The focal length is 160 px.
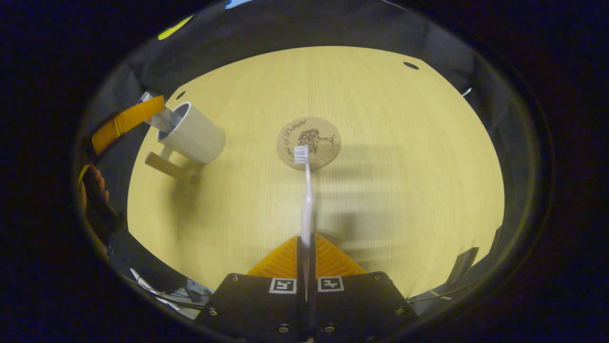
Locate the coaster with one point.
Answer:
[308,142]

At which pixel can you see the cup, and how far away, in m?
(192, 136), 0.170 m

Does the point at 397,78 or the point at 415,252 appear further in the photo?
the point at 397,78

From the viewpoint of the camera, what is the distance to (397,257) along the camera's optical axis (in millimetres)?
144

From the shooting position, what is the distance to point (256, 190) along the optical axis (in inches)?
8.05

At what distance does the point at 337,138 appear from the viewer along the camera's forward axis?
0.684ft

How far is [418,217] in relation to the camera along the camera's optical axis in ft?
0.511

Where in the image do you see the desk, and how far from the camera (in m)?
[404, 142], 0.193 m

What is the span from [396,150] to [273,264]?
21.7cm

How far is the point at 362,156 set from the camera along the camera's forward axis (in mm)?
197

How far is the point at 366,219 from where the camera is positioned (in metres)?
0.169

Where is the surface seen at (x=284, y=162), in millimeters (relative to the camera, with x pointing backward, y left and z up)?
(-207, 28, 20)

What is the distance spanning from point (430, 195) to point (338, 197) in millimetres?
139

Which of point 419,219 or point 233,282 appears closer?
point 233,282

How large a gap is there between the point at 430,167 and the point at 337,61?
0.372 meters

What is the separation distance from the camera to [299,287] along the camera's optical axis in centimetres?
6.5

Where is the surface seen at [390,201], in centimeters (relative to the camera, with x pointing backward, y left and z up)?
(-17.1, -10.9, -3.8)

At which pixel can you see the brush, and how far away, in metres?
(307, 199), 0.155 metres

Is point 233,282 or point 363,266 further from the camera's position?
point 363,266

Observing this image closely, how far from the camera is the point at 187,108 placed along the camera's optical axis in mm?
163

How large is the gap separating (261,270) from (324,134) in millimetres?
200
